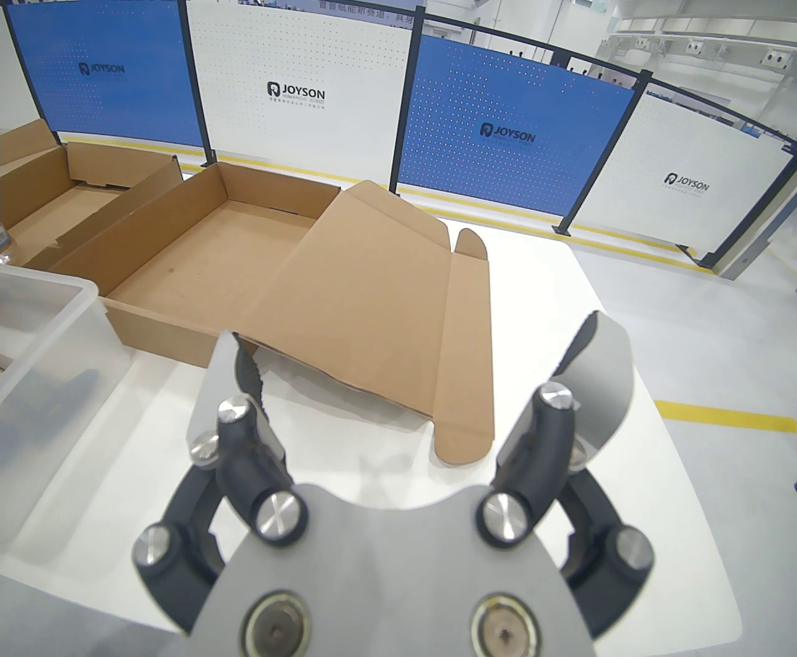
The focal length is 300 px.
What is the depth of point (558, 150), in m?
2.09
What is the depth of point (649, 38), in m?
2.26
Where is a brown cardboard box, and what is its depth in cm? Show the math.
Location: (352, 281)
Edge pixels: (126, 217), (490, 352)
Size in the image = sqrt((490 - 126)**2 + (352 - 217)**2) = 388 px
Real size ~ 48.3 cm
Depth = focal length * real size / size in the image = 300 * 48.3 / 388 = 37.3 cm
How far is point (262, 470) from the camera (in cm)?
7.0
